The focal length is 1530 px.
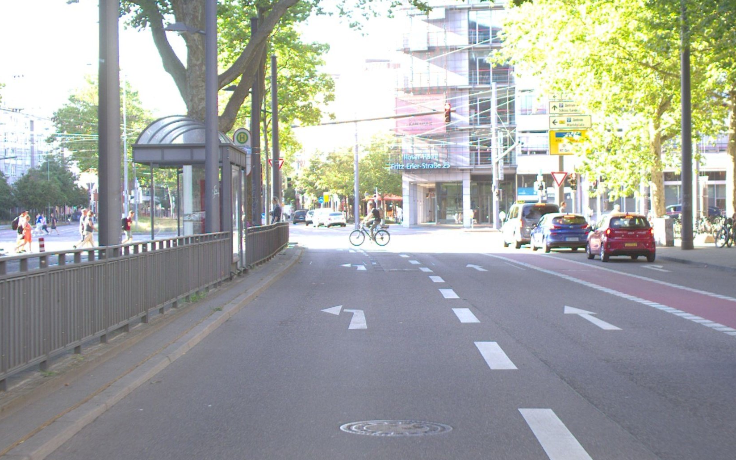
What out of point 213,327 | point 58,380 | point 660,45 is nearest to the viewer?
point 58,380

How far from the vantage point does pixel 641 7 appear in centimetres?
5481

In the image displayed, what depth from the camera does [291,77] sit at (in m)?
57.7

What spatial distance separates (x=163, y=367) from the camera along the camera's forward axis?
14.3 meters

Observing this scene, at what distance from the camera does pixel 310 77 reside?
57.9m

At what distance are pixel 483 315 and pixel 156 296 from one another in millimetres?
6017

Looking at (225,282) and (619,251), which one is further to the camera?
(619,251)

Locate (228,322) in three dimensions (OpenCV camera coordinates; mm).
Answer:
(-1812, 1199, 19931)

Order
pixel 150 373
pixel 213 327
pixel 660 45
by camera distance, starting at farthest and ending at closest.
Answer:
pixel 660 45
pixel 213 327
pixel 150 373

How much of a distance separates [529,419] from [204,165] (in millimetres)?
21221

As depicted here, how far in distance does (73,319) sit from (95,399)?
144 centimetres

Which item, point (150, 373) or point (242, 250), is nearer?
point (150, 373)

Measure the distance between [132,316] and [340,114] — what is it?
41634 mm

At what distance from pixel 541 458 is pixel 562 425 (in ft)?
5.10

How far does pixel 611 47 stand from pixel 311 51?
444 inches

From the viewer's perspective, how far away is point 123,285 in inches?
613

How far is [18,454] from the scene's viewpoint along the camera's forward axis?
9094 millimetres

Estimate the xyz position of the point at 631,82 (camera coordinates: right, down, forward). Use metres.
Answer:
(11.53, -6.40, 66.88)

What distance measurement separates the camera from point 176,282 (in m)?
19.7

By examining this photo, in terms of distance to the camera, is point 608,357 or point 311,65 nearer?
point 608,357

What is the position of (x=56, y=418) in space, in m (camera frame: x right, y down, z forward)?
(-2.14, 1.29, 10.52)

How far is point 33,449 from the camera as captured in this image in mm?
9095

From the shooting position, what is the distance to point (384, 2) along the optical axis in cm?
4795
